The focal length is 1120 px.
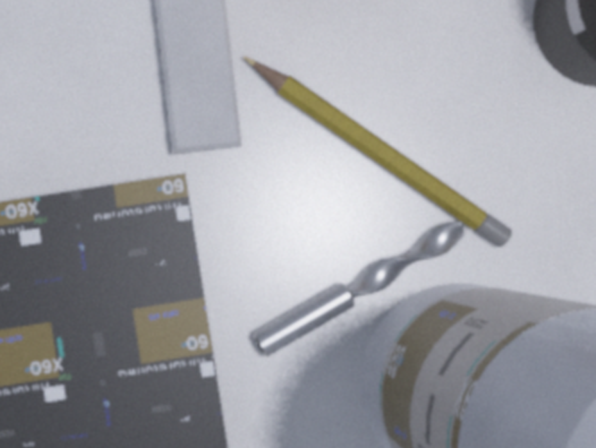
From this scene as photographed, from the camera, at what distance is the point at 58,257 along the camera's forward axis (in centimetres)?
45.6

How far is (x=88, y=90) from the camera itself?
0.481 m

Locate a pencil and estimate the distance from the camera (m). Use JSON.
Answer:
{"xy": [385, 155], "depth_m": 0.488}

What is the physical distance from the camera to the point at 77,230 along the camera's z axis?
457mm

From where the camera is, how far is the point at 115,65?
482mm
